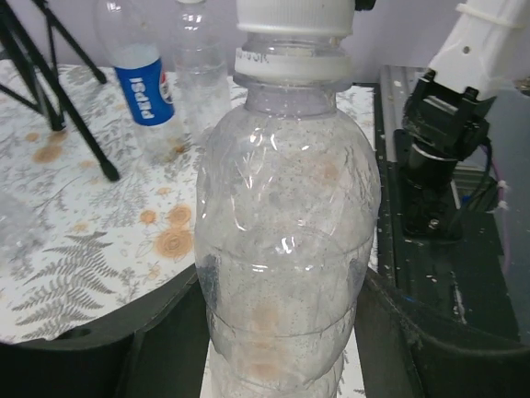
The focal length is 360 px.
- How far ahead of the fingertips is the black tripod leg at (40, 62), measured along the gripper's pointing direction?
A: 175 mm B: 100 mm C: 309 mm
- C
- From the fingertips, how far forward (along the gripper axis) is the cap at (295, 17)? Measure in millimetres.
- 8 mm.
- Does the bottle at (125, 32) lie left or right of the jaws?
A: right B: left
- B
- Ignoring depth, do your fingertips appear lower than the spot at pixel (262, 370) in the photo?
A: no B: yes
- A
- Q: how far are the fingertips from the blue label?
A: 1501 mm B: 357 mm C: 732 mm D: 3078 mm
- B
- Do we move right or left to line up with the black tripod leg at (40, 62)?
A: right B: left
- B
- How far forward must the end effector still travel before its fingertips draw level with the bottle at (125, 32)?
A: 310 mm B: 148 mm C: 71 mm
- A
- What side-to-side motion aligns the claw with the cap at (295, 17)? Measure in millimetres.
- 3 mm to the right.
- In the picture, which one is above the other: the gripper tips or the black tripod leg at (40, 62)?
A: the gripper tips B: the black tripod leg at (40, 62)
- B
